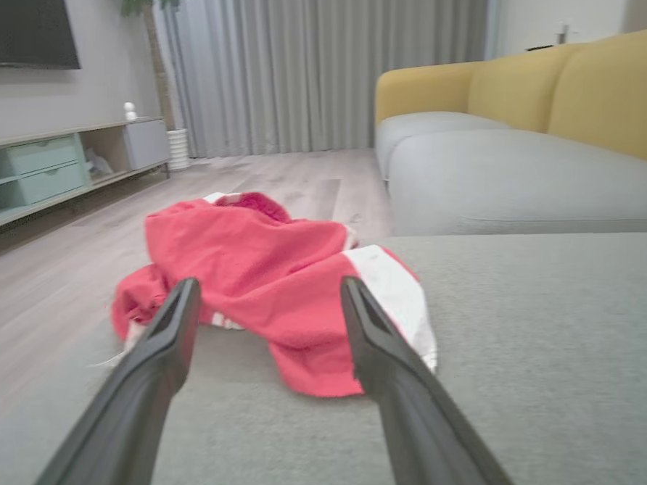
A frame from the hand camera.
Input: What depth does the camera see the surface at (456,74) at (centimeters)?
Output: 264.0 cm
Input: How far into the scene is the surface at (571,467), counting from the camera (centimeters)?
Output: 19.1 cm
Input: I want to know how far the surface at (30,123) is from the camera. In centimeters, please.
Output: 189.0 cm
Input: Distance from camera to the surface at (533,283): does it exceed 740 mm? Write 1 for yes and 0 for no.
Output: 0
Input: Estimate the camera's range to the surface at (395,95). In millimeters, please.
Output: 2791 mm
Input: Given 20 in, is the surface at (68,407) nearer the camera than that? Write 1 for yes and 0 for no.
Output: 1
